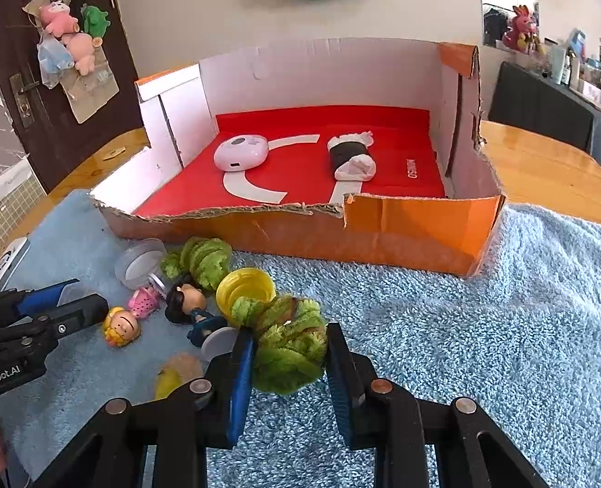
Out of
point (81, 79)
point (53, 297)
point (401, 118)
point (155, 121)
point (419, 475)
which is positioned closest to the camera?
point (419, 475)

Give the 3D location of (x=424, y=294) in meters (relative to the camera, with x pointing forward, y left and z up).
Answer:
(0.137, -0.065, -0.026)

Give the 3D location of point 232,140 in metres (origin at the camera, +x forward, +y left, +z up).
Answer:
(0.255, 0.065, 0.100)

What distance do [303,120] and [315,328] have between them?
26.7 centimetres

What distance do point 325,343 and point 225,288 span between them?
0.217ft

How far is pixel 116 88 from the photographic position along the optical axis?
1.109 m

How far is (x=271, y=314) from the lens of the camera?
107 millimetres

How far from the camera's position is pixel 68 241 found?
23.1 centimetres

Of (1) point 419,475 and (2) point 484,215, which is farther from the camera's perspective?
(2) point 484,215

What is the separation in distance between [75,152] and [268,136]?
124.6 cm

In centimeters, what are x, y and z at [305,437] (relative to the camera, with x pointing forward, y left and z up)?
(9.6, -0.3, -7.8)

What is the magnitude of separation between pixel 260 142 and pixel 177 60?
1406 millimetres

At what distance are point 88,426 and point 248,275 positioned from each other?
10.9 centimetres

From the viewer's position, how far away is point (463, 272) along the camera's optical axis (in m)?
0.138

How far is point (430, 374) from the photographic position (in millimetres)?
106

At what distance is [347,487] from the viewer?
77 mm

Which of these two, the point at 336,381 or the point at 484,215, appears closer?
the point at 336,381

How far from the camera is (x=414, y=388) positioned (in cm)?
10.3

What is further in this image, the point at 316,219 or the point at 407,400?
the point at 316,219

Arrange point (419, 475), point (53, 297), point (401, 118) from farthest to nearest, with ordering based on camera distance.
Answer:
1. point (401, 118)
2. point (53, 297)
3. point (419, 475)

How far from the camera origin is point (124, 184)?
21.6 centimetres

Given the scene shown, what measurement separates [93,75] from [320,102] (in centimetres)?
136.6

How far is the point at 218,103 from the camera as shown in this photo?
0.315 m
